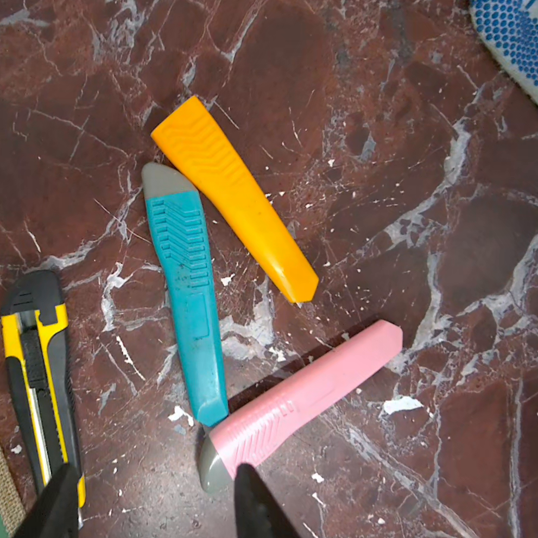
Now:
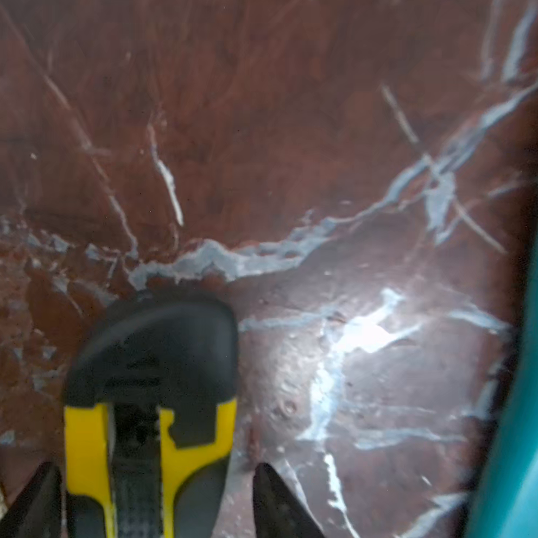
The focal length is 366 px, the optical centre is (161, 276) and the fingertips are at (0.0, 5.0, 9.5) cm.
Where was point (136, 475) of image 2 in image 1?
[31, 345]
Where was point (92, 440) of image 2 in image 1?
[12, 329]
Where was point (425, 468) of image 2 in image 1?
[158, 335]
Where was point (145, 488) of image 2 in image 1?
[35, 350]
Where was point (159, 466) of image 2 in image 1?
[38, 336]
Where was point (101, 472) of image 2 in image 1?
[17, 344]
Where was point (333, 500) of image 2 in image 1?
[126, 359]
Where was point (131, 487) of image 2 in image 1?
[30, 352]
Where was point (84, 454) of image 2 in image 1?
[10, 337]
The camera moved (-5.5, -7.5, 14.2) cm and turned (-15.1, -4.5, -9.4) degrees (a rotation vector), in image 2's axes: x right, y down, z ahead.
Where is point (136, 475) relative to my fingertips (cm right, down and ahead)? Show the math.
In image 1: (31, 345)
Lens distortion: small
With the camera's turn undone = (31, 345) rotated by (15.1, 4.5, 9.4) degrees = (62, 228)
Shift in y = 228 - 475 = -247 px
Pixels from centre = 228 - 276 = -48 px
Depth = (focal length * move down - pixels from centre * move ahead) / shift = (366 * (-7.5) - (-48) * 14.2) / (-247) = (-2745 - (-681.6)) / (-247) = -2063.4 / (-247) = 8.4 cm
Right of the camera ~ -0.6 cm
Down from the camera ~ 4.2 cm
From the fingertips = (right, down, depth) - fingertips = (-0.6, 4.2, 8.4) - (0.0, 5.0, 9.5) = (-0.6, -0.8, -1.1) cm
Between the fingers? maybe
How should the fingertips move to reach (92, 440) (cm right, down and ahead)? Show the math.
In image 1: (12, 329)
Lens distortion: small
With the camera's turn undone = (12, 329) rotated by (15.1, 4.5, 9.4) degrees = (45, 210)
Shift in y = 210 - 440 = -230 px
Pixels from centre = 210 - 276 = -66 px
Depth = (focal length * move down - pixels from centre * move ahead) / shift = (366 * (-7.5) - (-66) * 14.2) / (-230) = (-2745 - (-937.2)) / (-230) = -1807.8 / (-230) = 7.9 cm
Right of the camera ~ -1.5 cm
Down from the camera ~ 3.3 cm
From the fingertips = (right, down, depth) - fingertips = (-1.5, 3.3, 7.9) - (0.0, 5.0, 9.5) = (-1.5, -1.7, -1.6) cm
Between the fingers? no
